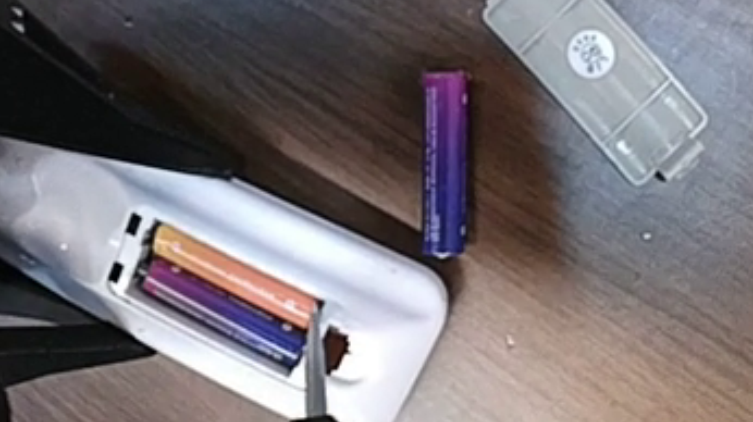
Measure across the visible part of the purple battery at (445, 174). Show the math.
True size: about 4.3 cm
Edges: (445, 72), (445, 257)
Size in pixels = 257 - 72 = 185 px
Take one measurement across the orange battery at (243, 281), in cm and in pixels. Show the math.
True size: about 4.3 cm
Edges: (155, 237), (310, 315)
Size in pixels = sqrt((310 - 155)^2 + (315 - 237)^2) = 174 px
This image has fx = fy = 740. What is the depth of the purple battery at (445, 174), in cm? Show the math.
Depth = focal length * true size / size in pixels = 740 * 4.3 / 185 = 17.2 cm
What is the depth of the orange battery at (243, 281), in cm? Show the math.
Depth = focal length * true size / size in pixels = 740 * 4.3 / 174 = 18.3 cm
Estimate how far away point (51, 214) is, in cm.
17.8
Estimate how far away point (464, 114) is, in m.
0.170
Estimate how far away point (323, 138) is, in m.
0.188
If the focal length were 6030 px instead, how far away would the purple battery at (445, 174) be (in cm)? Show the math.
Depth = focal length * true size / size in pixels = 6030 * 4.3 / 185 = 140.2 cm
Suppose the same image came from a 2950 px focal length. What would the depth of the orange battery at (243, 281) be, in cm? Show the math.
Depth = focal length * true size / size in pixels = 2950 * 4.3 / 174 = 72.9 cm
